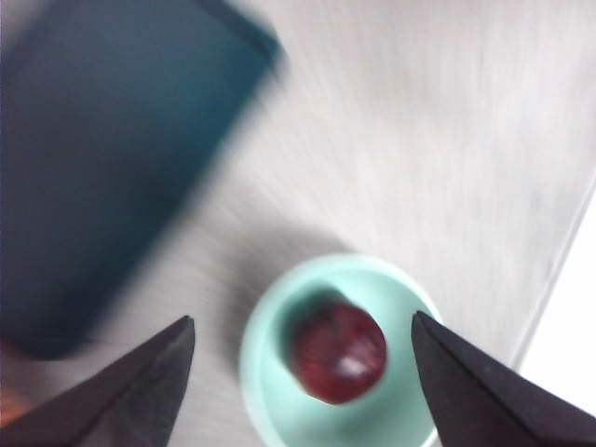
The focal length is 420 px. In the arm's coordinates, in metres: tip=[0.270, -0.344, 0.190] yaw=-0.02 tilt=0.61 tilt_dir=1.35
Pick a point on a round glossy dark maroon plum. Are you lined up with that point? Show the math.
Round glossy dark maroon plum: at (338, 346)
Where the gripper would land if it went straight down: (274, 327)
Error right in the picture ≈ 0.033 m
Error up in the picture ≈ -0.011 m
Picture right, in the arm's axes = (cos(yaw), sin(yaw)) = (cos(-0.02), sin(-0.02)) = (1.000, -0.020)
Picture up, in the arm's axes = (-sin(yaw), cos(yaw)) = (0.020, 1.000)
Move = error right * picture right + error up * picture up = 0.033 * (1.000, -0.020) + (-0.011) * (0.020, 1.000) = (0.033, -0.012) m
Target = tip + move = (0.270, -0.344) + (0.033, -0.012) = (0.303, -0.356) m
Length of the move = sqrt(0.033^2 + (-0.012)^2) = 0.035 m
Lined up (within 0.02 m)? 0.035 >= 0.02, so no
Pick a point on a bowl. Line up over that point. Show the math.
Bowl: at (389, 414)
Where the gripper would land if it went straight down: (274, 327)
Error right in the picture ≈ 0.074 m
Error up in the picture ≈ -0.056 m
Picture right, in the arm's axes = (cos(yaw), sin(yaw)) = (cos(-0.02), sin(-0.02)) = (1.000, -0.020)
Picture up, in the arm's axes = (-sin(yaw), cos(yaw)) = (0.020, 1.000)
Move = error right * picture right + error up * picture up = 0.074 * (1.000, -0.020) + (-0.056) * (0.020, 1.000) = (0.073, -0.057) m
Target = tip + move = (0.270, -0.344) + (0.073, -0.057) = (0.343, -0.401) m
Length of the move = sqrt(0.073^2 + (-0.057)^2) = 0.093 m
Lined up already (within 0.02 m)? 0.093 >= 0.02, so no
